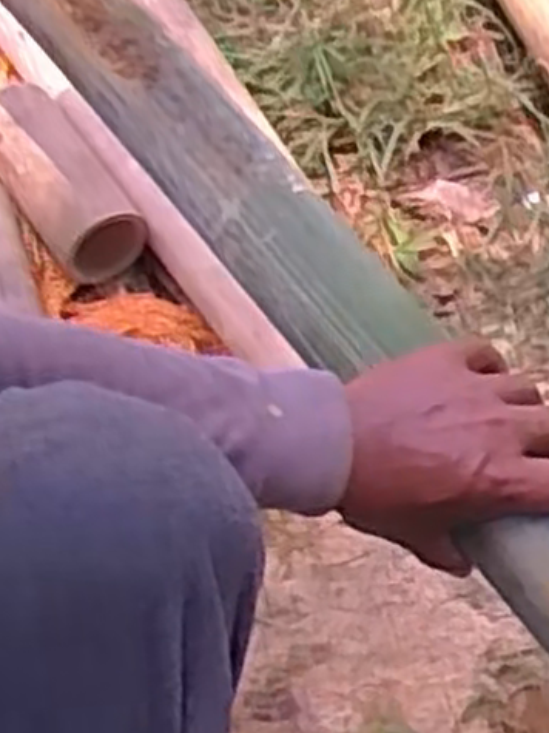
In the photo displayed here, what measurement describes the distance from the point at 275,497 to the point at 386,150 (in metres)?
0.548

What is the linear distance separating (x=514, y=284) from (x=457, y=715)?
0.379 m

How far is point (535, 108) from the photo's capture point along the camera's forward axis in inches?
41.77

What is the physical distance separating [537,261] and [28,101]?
449mm

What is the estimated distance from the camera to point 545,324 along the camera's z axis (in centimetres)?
97.9

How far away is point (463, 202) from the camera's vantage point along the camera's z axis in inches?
41.23

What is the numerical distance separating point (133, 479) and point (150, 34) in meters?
0.401

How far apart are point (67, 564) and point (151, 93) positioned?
380 millimetres

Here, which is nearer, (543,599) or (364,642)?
(543,599)

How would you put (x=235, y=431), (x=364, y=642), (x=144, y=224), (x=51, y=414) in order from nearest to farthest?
1. (x=51, y=414)
2. (x=235, y=431)
3. (x=364, y=642)
4. (x=144, y=224)

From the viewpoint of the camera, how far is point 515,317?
98.5cm

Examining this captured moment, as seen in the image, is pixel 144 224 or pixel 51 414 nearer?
pixel 51 414

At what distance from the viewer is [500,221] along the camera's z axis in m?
1.039

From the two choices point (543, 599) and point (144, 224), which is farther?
point (144, 224)

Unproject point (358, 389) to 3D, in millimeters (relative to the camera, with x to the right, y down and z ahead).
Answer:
(42, 12, 602)

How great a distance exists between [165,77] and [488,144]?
46.2cm

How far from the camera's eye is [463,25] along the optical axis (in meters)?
1.126

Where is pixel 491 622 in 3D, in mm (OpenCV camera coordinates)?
(150, 178, 821)

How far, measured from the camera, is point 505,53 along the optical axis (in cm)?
110.6

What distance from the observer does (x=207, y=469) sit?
41.6 cm

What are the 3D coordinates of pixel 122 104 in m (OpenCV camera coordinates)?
(-0.089, -0.153, 0.713)

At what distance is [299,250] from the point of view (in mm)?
665

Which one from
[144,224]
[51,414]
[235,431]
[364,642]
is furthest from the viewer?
[144,224]
